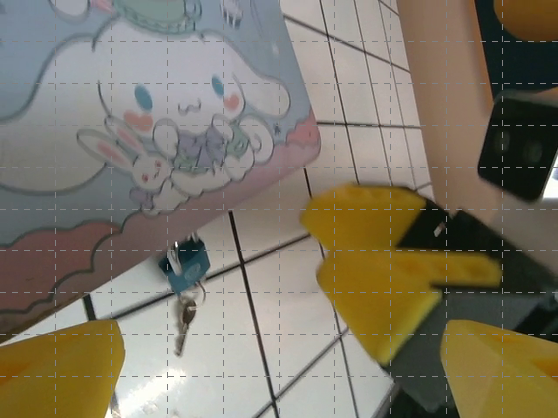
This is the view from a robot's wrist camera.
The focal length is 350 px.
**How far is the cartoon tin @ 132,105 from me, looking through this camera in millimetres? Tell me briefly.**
Roughly 105 millimetres.

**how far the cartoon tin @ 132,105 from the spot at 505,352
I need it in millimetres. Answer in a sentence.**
That's roughly 116 millimetres.

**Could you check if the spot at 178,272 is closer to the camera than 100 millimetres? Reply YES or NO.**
NO

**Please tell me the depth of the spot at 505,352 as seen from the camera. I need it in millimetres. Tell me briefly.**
Roughly 72 millimetres from the viewpoint.

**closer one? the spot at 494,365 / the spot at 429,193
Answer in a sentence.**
The spot at 494,365 is closest.

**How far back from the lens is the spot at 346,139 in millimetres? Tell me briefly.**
Roughly 381 millimetres.

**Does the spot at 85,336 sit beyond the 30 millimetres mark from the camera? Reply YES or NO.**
YES

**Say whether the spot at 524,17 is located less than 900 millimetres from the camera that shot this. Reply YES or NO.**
YES

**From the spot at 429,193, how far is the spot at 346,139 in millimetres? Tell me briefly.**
Somewhere around 296 millimetres.

